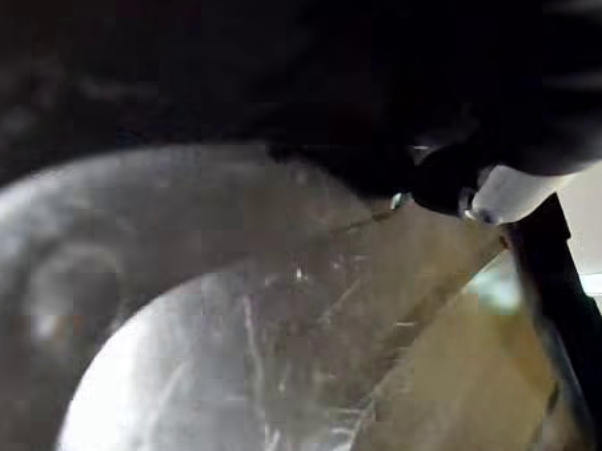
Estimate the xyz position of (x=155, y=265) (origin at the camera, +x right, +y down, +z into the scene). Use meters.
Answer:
(-0.031, 0.008, 0.086)

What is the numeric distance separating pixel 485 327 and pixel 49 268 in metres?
0.12

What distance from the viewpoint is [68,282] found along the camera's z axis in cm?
7.8

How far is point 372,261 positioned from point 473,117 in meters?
0.04

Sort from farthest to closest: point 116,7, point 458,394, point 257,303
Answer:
point 458,394
point 257,303
point 116,7

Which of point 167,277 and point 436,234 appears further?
point 436,234

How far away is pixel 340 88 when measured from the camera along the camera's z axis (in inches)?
3.41

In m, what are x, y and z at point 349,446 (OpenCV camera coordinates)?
(0.012, 0.055, 0.097)

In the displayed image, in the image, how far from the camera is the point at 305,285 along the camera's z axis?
10.0cm

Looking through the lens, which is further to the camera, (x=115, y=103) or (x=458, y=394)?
(x=458, y=394)

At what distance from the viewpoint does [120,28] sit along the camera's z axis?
71 millimetres

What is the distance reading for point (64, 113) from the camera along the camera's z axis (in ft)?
0.25

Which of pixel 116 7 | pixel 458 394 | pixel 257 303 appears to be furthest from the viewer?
pixel 458 394

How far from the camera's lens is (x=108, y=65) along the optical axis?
0.243 feet

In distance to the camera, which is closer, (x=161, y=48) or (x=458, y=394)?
(x=161, y=48)

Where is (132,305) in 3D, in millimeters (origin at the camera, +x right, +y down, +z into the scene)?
(-35, 17, 84)

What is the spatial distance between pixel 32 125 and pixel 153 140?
2.1cm

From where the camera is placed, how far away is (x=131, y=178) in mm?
85

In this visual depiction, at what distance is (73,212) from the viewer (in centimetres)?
8.0

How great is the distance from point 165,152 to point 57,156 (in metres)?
0.02

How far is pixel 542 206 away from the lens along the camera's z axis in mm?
125
